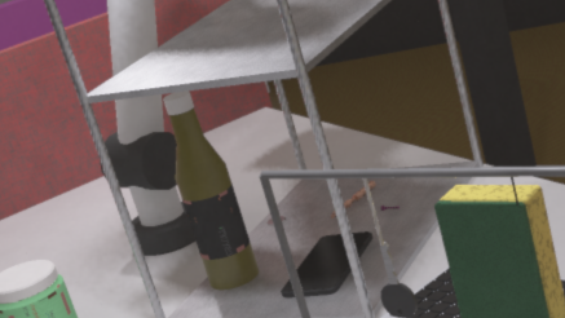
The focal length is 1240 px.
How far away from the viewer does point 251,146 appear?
1.956 metres

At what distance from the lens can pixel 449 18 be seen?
1550mm

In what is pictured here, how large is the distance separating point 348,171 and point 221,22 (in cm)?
68.9

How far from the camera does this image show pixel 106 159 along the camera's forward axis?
4.404 ft

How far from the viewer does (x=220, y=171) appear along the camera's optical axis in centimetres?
141.3

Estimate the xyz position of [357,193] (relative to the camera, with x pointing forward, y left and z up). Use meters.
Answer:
(1.597, -0.096, -0.044)

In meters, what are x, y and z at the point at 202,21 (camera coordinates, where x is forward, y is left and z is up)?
(1.526, 0.096, 0.166)

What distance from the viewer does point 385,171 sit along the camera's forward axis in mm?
814

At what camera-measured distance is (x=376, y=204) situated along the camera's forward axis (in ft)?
5.141

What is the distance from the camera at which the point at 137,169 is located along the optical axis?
62.51 inches

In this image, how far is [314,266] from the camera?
1.420m

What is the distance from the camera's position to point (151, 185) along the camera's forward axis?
159.2 centimetres

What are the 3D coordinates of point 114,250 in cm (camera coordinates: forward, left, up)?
(169.3, 22.6, -12.3)
